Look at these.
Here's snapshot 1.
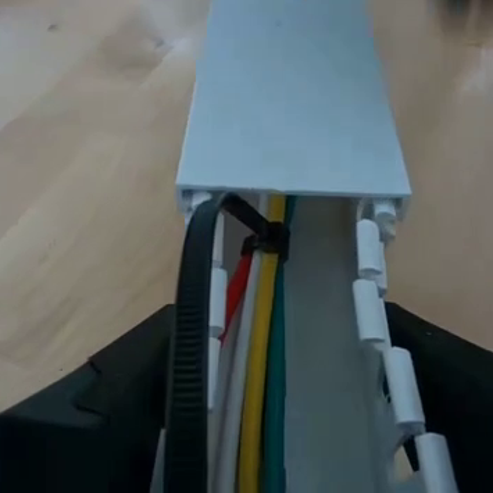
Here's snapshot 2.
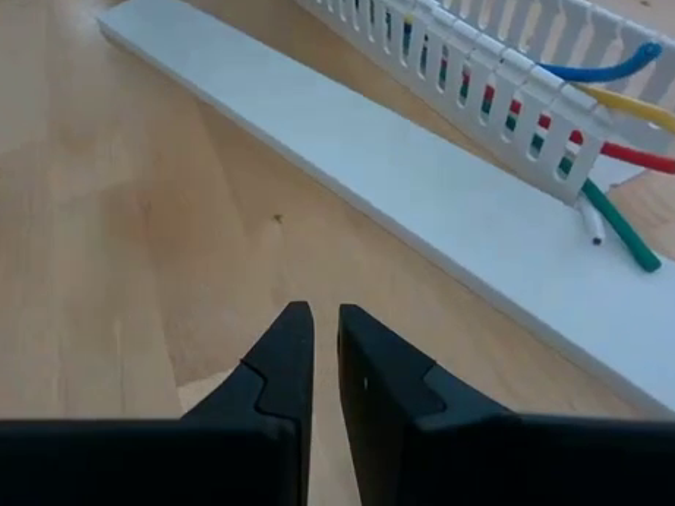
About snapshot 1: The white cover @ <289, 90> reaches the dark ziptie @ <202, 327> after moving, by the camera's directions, 0.018 m to the left, 0.053 m down and 0.047 m back.
